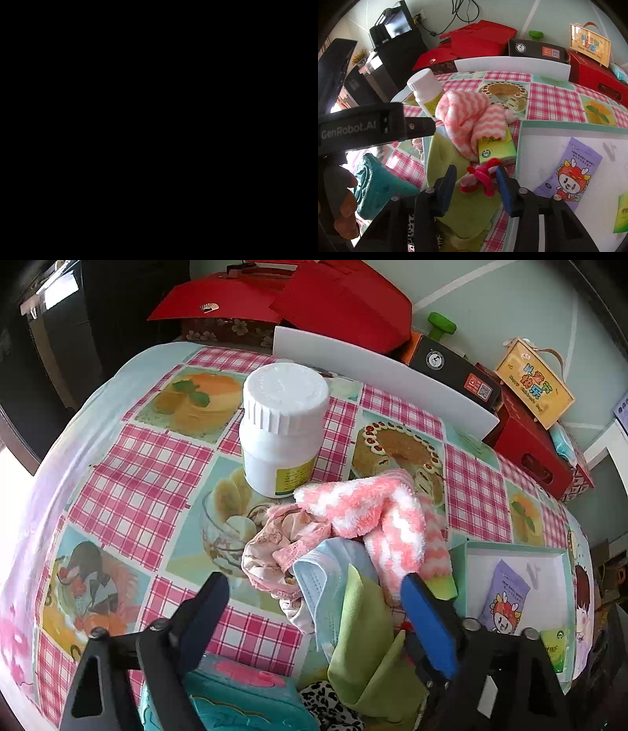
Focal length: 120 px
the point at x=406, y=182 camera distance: 14.3 cm
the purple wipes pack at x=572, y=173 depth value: 9.9 cm
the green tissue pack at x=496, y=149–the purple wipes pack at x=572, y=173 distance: 10.0 cm
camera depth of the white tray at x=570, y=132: 13.6 cm
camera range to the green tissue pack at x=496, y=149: 14.2 cm
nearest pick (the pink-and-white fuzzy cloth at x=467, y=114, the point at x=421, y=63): the pink-and-white fuzzy cloth at x=467, y=114
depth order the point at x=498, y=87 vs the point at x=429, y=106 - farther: the point at x=498, y=87
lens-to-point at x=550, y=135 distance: 15.1 cm
